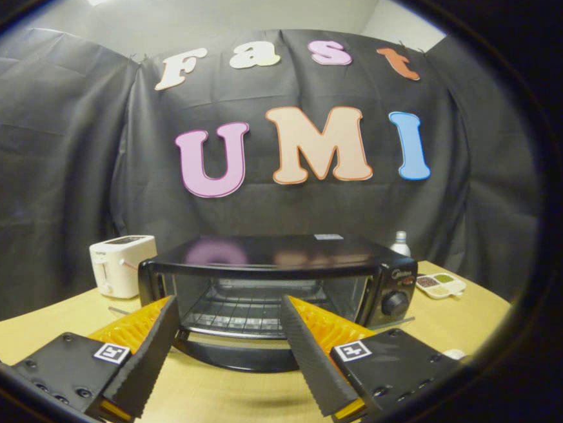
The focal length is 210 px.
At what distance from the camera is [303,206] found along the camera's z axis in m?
0.68

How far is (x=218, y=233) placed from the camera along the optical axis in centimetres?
71.4

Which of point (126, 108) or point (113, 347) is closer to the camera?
point (113, 347)

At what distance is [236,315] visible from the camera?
0.33m

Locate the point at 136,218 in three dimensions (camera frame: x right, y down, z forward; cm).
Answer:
(-59.1, 3.1, 72.1)

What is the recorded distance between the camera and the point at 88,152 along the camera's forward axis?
553mm

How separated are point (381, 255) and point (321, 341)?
0.18 meters

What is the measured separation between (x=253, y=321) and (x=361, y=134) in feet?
2.29

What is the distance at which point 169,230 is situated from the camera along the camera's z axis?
727 millimetres

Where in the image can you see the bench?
(217,402)

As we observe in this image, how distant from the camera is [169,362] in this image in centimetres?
21.0

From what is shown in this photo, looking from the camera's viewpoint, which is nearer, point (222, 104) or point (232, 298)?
point (232, 298)

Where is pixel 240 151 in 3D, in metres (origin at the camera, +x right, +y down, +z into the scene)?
(-0.133, -0.235, 0.683)

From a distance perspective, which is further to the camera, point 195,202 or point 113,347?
point 195,202

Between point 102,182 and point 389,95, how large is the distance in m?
1.25

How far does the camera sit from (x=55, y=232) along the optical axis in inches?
16.41

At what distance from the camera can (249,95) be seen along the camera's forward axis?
67.2 centimetres

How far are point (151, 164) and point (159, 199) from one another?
6.89 inches
